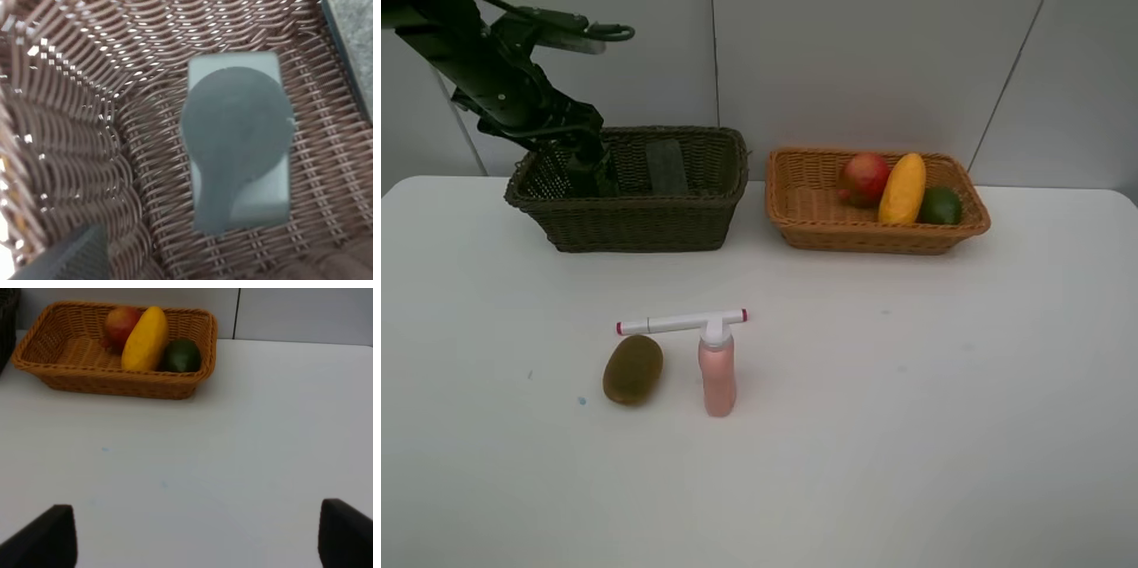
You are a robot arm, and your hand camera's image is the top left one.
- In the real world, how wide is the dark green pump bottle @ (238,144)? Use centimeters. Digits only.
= 3.2
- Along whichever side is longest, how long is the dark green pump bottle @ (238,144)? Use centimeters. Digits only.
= 6.4
